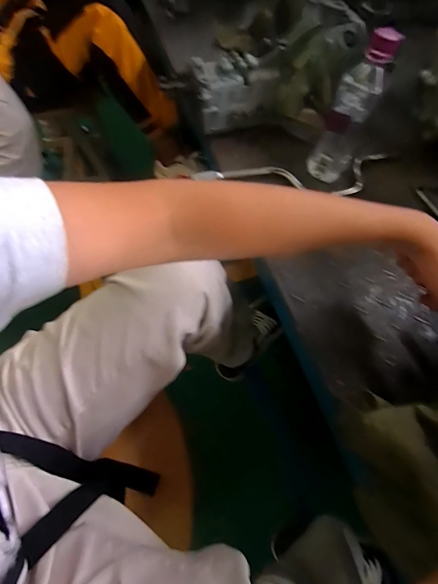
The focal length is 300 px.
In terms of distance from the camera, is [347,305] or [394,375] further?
[347,305]

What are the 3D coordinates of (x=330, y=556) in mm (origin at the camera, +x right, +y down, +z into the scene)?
(174, 412, 461)

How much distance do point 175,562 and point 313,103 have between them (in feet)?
2.373

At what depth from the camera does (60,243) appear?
0.181 m

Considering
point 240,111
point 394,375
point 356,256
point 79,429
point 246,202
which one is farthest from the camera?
point 240,111

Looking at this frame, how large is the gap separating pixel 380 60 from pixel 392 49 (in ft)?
0.050

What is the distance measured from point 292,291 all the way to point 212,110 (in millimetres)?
365

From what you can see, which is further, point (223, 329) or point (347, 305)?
point (223, 329)

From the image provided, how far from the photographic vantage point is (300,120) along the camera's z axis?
0.567m

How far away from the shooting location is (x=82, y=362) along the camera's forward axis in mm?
364

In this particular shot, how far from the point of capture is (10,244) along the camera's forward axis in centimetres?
16.4

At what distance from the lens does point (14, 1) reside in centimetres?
86.1

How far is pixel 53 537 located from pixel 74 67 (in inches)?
40.17

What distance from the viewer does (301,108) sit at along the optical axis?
0.555 meters

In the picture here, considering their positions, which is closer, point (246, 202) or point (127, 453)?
point (246, 202)

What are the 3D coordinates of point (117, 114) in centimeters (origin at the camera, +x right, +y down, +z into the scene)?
(-37.3, -65.6, 109.2)

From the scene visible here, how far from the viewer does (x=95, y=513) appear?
389 mm

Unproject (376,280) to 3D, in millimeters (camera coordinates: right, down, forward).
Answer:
(232, -17, 435)

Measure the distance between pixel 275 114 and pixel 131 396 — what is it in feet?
1.844

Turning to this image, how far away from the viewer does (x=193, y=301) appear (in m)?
0.359

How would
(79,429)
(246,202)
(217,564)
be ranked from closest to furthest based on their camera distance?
(246,202), (217,564), (79,429)

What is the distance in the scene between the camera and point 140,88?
0.813 m

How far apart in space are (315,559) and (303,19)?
35.90 inches
